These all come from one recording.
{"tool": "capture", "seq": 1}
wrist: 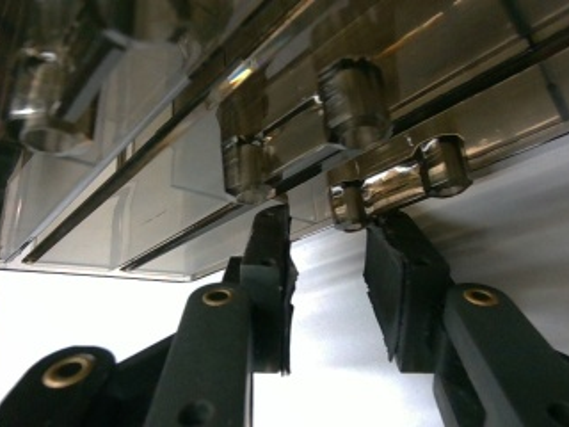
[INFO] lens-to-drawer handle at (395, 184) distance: 8 cm
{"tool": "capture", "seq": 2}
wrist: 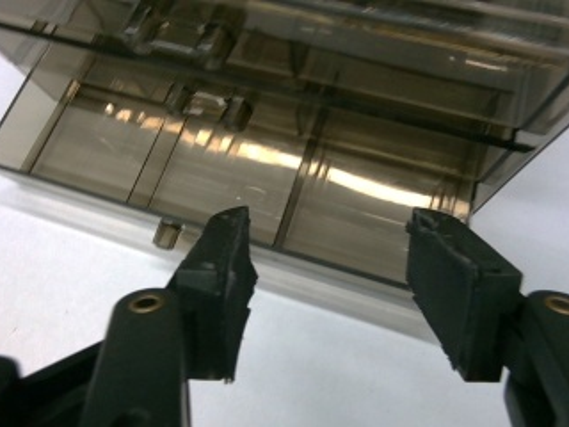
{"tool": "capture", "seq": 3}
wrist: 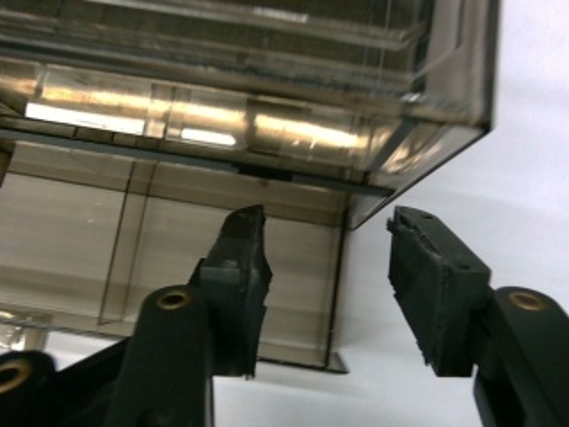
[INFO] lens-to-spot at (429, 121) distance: 5 cm
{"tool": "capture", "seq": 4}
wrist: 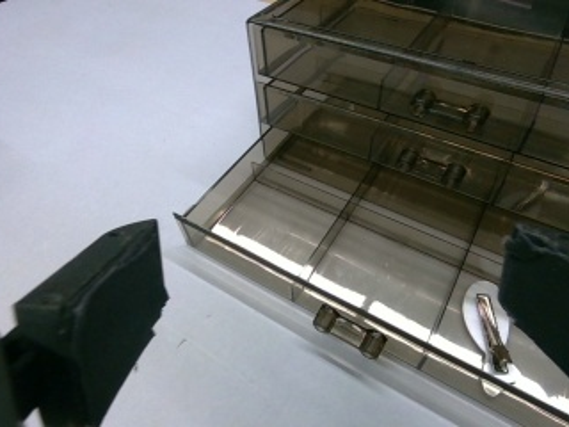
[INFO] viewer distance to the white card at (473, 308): 20 cm
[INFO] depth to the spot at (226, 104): 34 cm
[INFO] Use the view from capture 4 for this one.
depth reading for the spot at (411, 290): 21 cm
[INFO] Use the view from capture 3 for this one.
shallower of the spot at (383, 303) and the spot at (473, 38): the spot at (473, 38)
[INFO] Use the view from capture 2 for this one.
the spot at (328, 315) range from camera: 17 cm
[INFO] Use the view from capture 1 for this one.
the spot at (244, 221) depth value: 10 cm
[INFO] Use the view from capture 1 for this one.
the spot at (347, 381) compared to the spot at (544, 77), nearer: the spot at (544, 77)
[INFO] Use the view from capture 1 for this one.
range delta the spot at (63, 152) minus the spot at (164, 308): -14 cm
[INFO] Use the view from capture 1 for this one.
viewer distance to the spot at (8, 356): 39 cm
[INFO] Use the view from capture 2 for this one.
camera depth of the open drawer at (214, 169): 20 cm
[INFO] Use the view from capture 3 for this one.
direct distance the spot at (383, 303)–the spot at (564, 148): 10 cm
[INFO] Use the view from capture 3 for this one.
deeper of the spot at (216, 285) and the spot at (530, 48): the spot at (530, 48)
